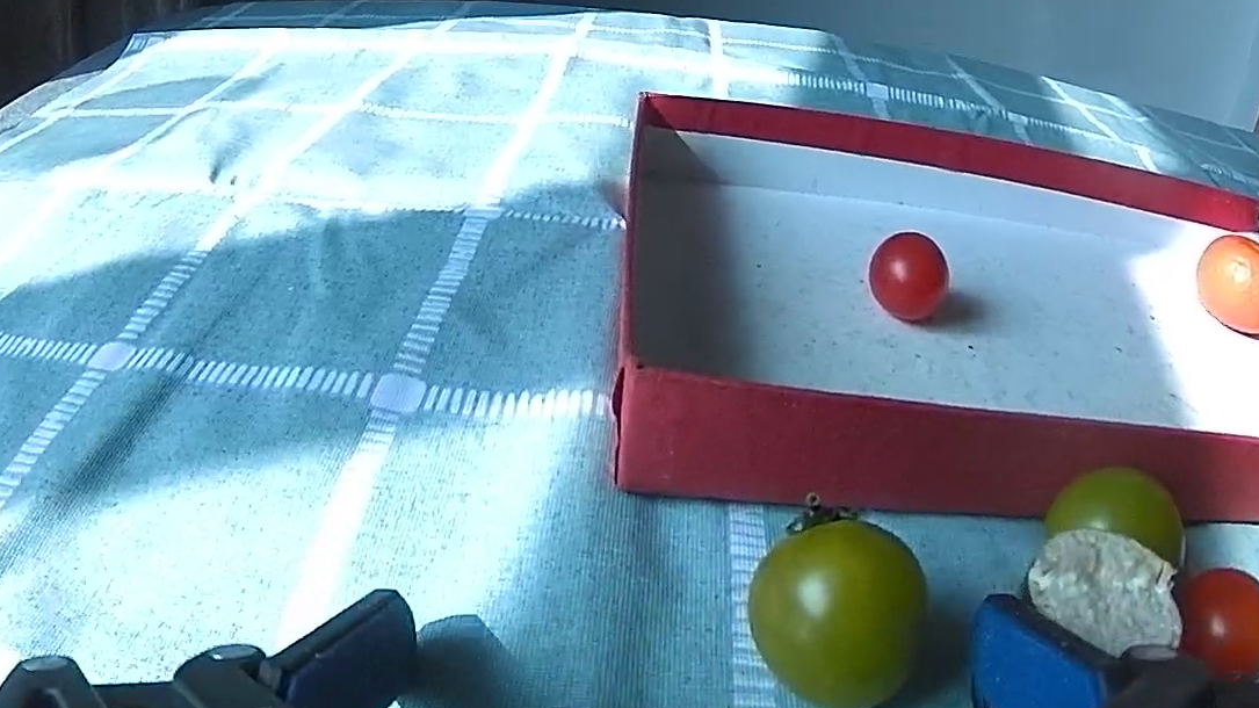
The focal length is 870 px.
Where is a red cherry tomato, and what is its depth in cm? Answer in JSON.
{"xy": [906, 275], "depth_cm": 26.0}
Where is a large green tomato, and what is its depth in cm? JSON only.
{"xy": [837, 615], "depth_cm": 14.3}
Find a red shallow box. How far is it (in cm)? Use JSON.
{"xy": [956, 455], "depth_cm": 18.9}
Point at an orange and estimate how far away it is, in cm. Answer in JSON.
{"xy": [1243, 284], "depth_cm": 29.8}
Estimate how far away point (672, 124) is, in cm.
33.0
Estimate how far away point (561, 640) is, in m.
0.160
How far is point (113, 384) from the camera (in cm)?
19.7
